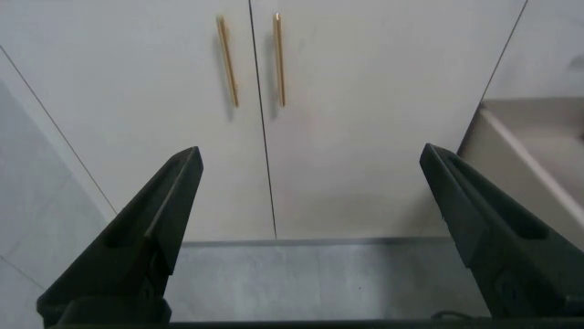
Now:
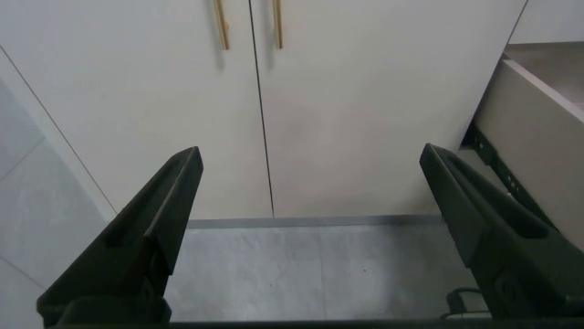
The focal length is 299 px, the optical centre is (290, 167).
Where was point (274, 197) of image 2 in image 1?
[276, 223]
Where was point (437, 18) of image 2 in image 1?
[420, 80]
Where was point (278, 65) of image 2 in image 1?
[281, 116]
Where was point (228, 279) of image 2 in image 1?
[234, 296]
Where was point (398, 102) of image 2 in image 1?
[388, 145]
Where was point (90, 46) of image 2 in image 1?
[116, 100]
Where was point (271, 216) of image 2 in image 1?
[273, 237]
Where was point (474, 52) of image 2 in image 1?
[454, 105]
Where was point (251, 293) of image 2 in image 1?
[255, 310]
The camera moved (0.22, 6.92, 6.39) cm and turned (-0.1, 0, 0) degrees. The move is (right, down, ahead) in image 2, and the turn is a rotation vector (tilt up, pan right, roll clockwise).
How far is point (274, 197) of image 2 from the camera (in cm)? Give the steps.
In image 1: (276, 223)
Lens distortion: small
With the camera's turn undone = (276, 223) rotated by (0.1, 0, 0) degrees = (276, 222)
Shift in y = 222 - 197 = 25 px
Pixels from centre = 222 - 167 = 55 px
Depth = (focal length × move down - pixels from centre × move ahead) / shift = (299 × 6.92 - 55 × 6.39) / 25 = (2069.08 - 351.45) / 25 = 1717.63 / 25 = 68.7 cm
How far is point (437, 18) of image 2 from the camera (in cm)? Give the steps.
In image 1: (420, 80)
Lens distortion: small
With the camera's turn undone = (420, 80) rotated by (0.1, 0, 0) degrees = (420, 79)
Shift in y = 79 - 18 = 61 px
Pixels from centre = 79 - 167 = -88 px
Depth = (focal length × move down - pixels from centre × move ahead) / shift = (299 × 6.92 - (-88) × 6.39) / 61 = (2069.08 - (-562.32)) / 61 = 2631.4 / 61 = 43.1 cm
